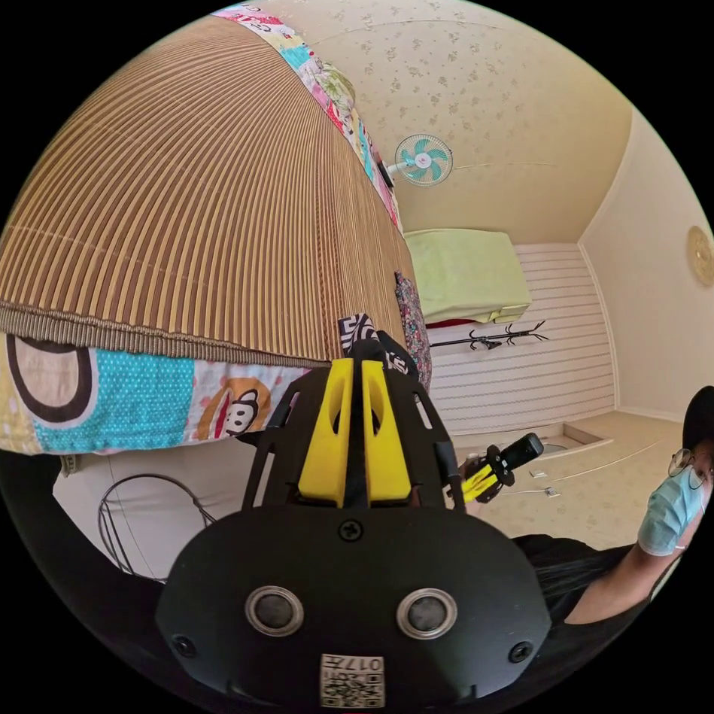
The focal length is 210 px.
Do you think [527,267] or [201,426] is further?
[527,267]

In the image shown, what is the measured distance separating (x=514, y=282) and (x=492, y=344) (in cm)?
70.7

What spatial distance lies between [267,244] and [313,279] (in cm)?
8.4

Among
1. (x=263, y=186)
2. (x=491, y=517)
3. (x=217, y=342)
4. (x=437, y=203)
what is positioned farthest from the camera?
(x=437, y=203)

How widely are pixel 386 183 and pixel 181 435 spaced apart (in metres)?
1.65

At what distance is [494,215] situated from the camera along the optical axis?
164.8 cm

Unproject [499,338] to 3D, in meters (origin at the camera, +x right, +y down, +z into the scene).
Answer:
(1.532, -0.205, 1.967)

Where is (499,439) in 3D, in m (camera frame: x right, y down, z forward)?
(1.598, 0.917, 1.946)

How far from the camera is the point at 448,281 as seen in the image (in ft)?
6.35

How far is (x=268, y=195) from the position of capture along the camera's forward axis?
196 millimetres

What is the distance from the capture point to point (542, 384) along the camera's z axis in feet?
5.97

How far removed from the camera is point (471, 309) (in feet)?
6.36

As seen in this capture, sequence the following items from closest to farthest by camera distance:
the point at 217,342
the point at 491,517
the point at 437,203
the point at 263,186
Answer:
1. the point at 217,342
2. the point at 263,186
3. the point at 491,517
4. the point at 437,203

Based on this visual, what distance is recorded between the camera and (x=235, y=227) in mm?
154

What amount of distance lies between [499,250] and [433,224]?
30.19 inches

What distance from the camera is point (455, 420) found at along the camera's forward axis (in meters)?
2.26

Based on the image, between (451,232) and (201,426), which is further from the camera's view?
(451,232)

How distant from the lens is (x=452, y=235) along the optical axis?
1.94m

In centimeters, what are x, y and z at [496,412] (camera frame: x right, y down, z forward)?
(159.8, 62.4, 205.3)

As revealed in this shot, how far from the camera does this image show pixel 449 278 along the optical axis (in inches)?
76.12

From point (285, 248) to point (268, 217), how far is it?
4.3cm

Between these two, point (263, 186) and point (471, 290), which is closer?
point (263, 186)

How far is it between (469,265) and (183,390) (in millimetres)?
2377
